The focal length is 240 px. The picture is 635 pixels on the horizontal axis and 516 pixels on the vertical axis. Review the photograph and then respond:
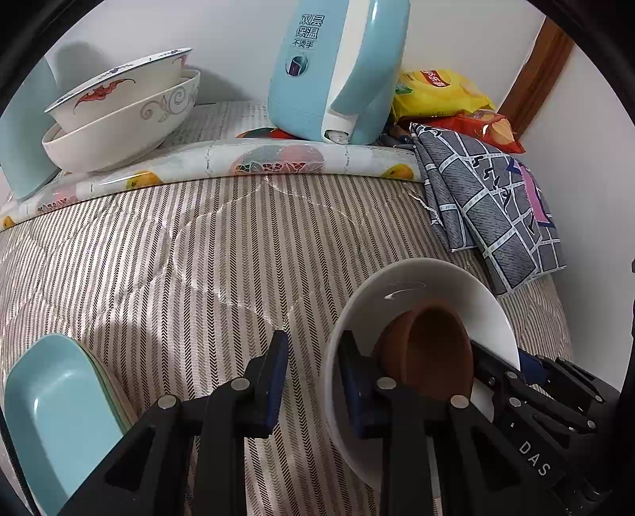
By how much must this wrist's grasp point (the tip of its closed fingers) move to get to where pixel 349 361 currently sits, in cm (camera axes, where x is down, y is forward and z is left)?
(-0.2, -4.1, -1.4)

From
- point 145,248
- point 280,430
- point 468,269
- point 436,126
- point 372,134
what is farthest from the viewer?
point 436,126

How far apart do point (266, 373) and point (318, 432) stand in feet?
0.24

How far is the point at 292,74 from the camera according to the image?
0.578 feet

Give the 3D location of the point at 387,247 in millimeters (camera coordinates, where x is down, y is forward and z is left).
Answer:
(-24, 196, -61)

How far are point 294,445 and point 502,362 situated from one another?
0.13 meters

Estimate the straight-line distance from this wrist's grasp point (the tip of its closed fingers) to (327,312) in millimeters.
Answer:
32

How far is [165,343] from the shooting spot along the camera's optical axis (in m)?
0.13

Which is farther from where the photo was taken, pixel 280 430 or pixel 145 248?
pixel 145 248

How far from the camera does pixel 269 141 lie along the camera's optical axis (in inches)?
7.66

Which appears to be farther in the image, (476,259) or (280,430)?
(476,259)

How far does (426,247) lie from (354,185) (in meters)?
0.09

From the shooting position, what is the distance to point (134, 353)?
119mm

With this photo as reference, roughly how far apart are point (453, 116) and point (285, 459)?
41.8 cm

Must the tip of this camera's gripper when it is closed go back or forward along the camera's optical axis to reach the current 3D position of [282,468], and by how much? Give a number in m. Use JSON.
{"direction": "back", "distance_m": 0.023}

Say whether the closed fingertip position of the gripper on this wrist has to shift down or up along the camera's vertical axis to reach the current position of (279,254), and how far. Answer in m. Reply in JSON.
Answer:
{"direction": "up", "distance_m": 0.050}

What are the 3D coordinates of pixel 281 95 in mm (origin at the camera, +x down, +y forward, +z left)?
(-188, 202, 34)

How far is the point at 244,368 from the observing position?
0.13m

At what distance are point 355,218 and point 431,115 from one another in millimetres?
217

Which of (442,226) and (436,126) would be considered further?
(436,126)

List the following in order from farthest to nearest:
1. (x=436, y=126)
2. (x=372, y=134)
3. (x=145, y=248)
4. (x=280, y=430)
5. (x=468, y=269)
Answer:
(x=436, y=126) > (x=372, y=134) > (x=468, y=269) > (x=145, y=248) > (x=280, y=430)

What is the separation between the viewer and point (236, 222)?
17.8 centimetres

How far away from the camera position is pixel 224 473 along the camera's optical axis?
0.04 meters

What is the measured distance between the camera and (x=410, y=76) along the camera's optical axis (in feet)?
0.81

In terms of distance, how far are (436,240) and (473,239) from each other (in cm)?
3.9

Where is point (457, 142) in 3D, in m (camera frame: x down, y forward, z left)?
(-0.142, 0.197, -0.152)

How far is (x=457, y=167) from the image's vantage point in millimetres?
178
